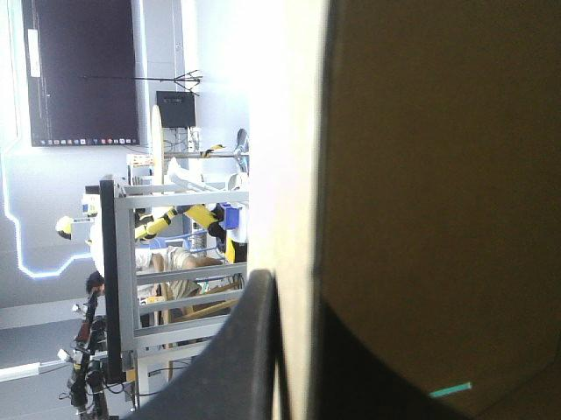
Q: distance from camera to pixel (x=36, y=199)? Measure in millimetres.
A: 3860
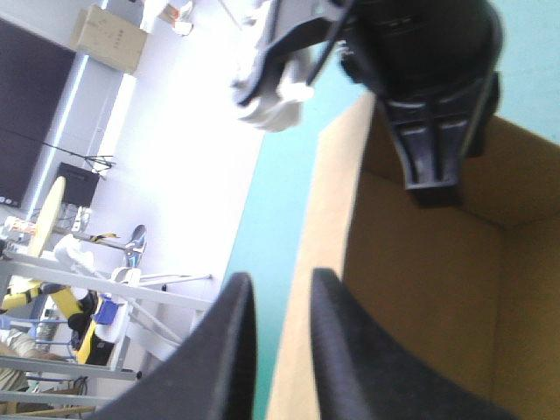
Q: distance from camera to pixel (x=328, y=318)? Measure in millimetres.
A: 90
